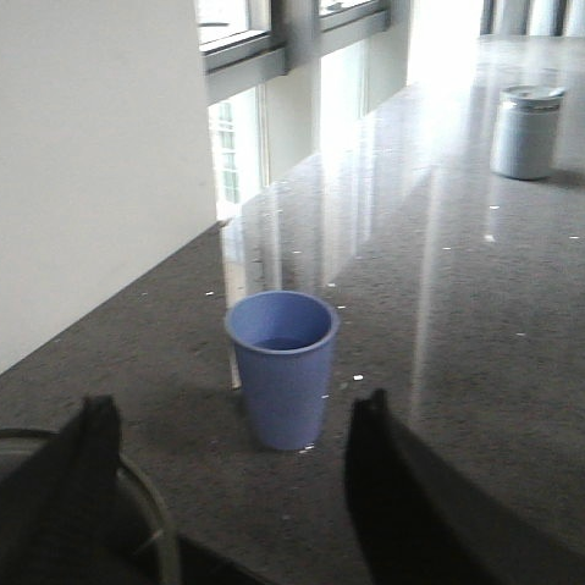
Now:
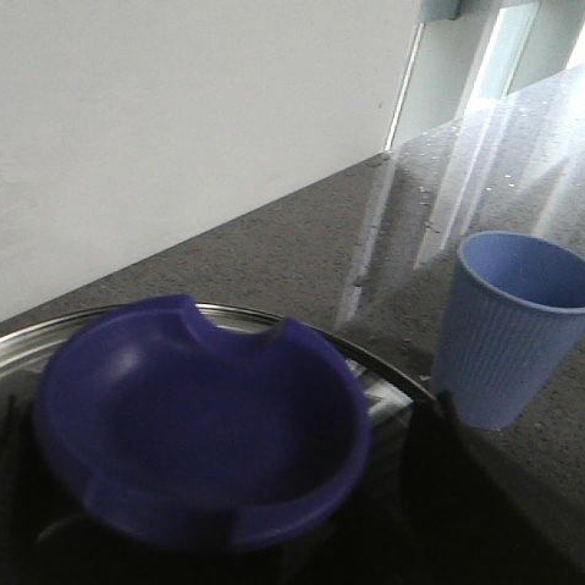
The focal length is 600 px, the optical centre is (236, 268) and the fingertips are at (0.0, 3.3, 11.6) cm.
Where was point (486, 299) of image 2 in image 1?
[249, 355]
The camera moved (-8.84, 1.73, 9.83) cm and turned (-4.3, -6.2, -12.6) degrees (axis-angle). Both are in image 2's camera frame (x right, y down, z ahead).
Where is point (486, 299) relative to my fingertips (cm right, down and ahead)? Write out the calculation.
Match in image 1: (249, 355)
Lens distortion: small
Without the rotation = (249, 355) rotated by (4.3, 6.2, 12.6) degrees = (299, 318)
Shift in x = 299 - 486 = -187 px
Pixels from centre = 299 - 236 = 63 px
Depth = (focal length * move right - pixels from centre * move ahead) / shift = (600 * (-8.84) - 63 * 9.83) / (-187) = (-5304 - 619.29) / (-187) = -5923.29 / (-187) = 31.7 cm
Right of the camera = (x - centre x) * depth / focal length = (486 - 236) * 31.7 / 600 = 13.2 cm
Down from the camera = (y - centre y) * depth / focal length = (299 - 268) * 31.7 / 600 = 1.6 cm
From the fingertips = (right, down, depth) - fingertips = (13.2, 1.6, 31.7) - (0.0, 3.3, 11.6) = (13.2, -1.7, 20.1) cm
Between the fingers? no
